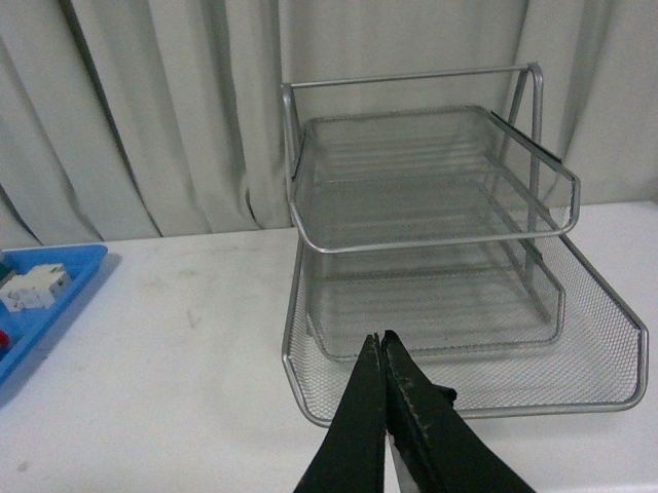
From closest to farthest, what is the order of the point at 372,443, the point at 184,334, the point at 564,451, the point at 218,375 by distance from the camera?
the point at 372,443
the point at 564,451
the point at 218,375
the point at 184,334

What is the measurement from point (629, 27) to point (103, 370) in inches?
31.49

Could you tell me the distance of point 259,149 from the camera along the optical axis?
0.617 m

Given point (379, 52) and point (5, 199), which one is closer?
point (379, 52)

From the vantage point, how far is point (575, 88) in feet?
1.953

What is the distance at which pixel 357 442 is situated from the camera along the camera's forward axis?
0.064m

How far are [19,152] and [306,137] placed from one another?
0.451 metres

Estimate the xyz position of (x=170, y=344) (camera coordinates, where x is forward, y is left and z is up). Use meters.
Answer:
(0.506, 0.197, -0.116)

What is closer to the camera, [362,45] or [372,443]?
[372,443]

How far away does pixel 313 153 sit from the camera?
61.0cm

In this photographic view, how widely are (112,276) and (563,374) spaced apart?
61.6 cm

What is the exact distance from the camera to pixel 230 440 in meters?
0.390

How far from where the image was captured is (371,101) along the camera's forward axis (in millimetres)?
610

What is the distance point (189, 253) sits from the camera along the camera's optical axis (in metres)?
0.677

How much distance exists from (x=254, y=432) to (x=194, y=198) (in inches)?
16.53

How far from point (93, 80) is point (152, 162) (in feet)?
0.447

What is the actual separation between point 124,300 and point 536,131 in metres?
0.582

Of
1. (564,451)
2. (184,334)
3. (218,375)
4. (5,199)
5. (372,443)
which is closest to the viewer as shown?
(372,443)

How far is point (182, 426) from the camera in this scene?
406mm

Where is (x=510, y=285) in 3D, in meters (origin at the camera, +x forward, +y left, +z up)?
(0.549, -0.244, -0.045)

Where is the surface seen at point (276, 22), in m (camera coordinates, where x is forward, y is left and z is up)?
(0.531, 0.070, 0.300)

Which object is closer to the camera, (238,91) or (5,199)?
(238,91)

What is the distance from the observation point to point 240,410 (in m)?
0.418
